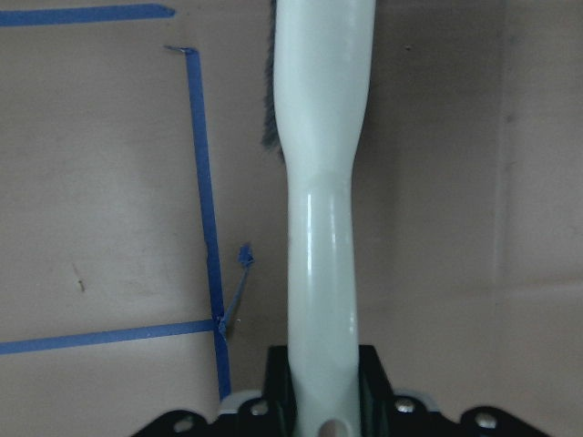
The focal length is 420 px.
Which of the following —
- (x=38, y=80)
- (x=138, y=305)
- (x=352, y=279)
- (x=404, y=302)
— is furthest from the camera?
(x=404, y=302)

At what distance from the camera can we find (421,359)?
373mm

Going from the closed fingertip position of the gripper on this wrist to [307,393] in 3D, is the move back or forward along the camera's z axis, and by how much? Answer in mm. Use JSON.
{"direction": "back", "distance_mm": 21}

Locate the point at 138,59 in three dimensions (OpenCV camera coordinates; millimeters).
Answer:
(-111, -115, 301)

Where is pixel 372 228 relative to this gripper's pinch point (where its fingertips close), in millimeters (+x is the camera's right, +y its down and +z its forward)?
(51, -50, 185)

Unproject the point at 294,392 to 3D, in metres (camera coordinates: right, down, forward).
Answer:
(0.000, 0.057, 0.140)

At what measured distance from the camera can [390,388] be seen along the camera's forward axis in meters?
0.126

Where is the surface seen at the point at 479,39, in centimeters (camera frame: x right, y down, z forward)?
(14.3, -13.9, 32.5)

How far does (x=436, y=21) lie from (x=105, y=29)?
0.242 meters

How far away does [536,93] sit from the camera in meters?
0.339

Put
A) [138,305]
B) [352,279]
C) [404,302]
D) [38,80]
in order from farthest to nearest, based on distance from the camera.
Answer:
[404,302] > [138,305] > [38,80] > [352,279]

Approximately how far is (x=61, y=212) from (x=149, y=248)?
0.069 meters

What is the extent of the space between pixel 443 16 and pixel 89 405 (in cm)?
41.7

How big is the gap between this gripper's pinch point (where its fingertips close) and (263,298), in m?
0.190

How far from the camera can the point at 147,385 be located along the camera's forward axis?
35.0cm

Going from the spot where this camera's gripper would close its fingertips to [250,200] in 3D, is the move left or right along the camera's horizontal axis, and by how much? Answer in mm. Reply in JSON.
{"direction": "left", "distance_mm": 47}

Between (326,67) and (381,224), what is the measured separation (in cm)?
21.0

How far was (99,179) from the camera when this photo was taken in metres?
0.314

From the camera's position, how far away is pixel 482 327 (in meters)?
0.373

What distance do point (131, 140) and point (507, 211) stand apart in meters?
0.307

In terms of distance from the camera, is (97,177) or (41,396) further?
(41,396)

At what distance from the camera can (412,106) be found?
0.329 m

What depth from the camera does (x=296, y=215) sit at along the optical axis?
153 mm

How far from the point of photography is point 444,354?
374mm

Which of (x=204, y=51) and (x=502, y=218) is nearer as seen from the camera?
(x=204, y=51)

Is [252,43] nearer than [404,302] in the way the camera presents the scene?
Yes

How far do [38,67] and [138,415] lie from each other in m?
0.282
